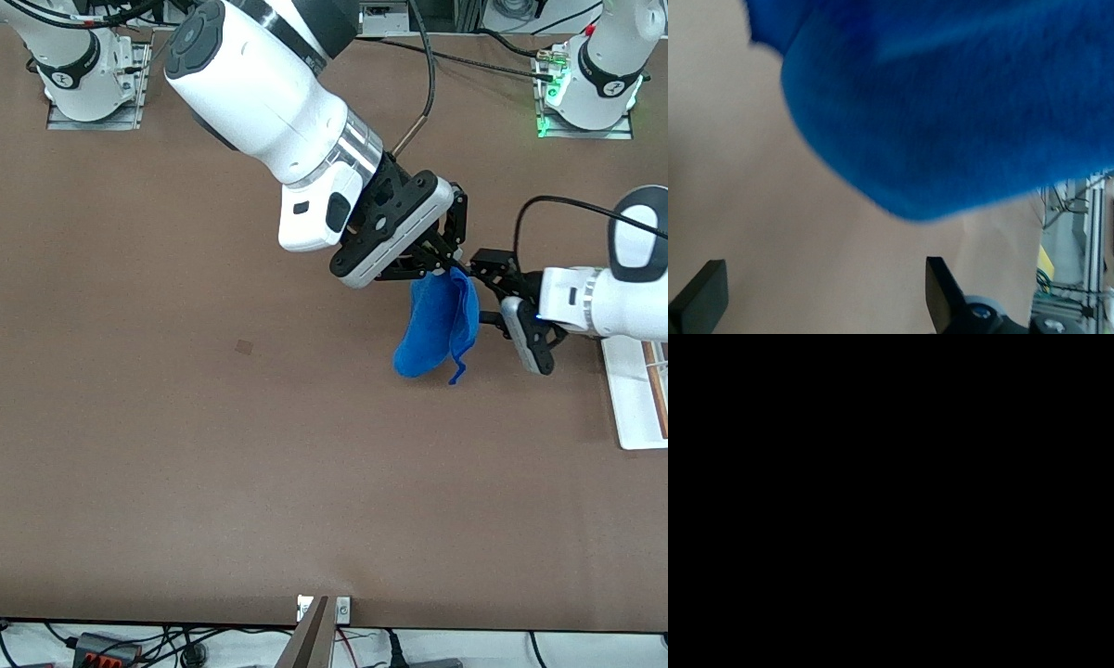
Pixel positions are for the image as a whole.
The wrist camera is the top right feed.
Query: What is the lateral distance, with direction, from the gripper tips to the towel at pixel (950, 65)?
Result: Right: 5.1 cm.
